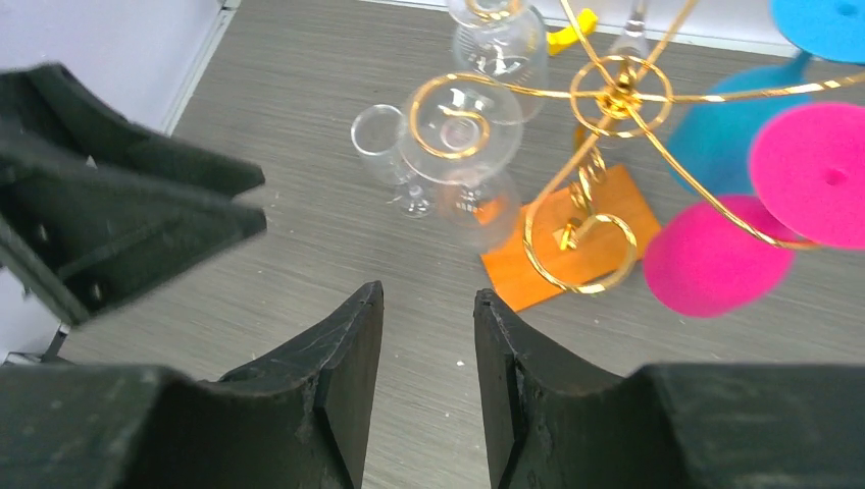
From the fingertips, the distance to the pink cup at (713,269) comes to 22.9 centimetres.
